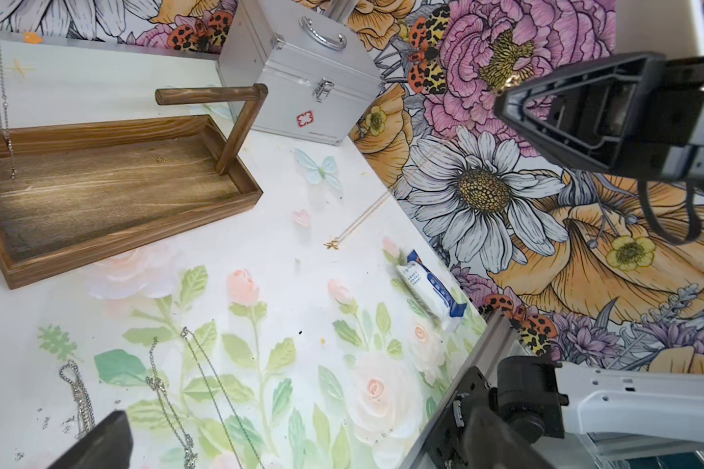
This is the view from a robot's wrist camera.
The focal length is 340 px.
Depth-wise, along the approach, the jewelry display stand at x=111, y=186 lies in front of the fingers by 34 centimeters.
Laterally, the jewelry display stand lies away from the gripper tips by 23 centimeters left.
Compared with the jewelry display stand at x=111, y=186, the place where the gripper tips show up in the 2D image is lower.
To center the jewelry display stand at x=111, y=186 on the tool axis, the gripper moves 23 centimeters left and 5 centimeters down.
